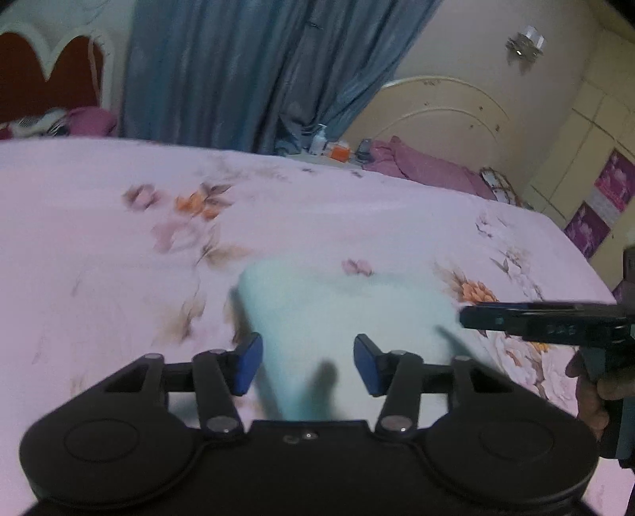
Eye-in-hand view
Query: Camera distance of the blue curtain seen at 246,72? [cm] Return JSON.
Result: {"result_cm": 115.9}
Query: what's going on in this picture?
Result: a black gripper is facing a folded pale cloth on a flowery pink bedspread, with a hand holding another dark device at the right and a curtain and headboards in the background.
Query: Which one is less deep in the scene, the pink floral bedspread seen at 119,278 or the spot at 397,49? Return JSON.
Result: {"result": "pink floral bedspread seen at 119,278"}
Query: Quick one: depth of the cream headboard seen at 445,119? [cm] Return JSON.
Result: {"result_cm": 161.6}
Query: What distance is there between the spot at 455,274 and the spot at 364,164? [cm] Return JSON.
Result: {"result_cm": 133.4}
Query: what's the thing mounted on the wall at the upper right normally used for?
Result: it looks like a wall lamp, which is normally used to light up a room.
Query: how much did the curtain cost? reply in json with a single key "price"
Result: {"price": "can't tell from the photo"}
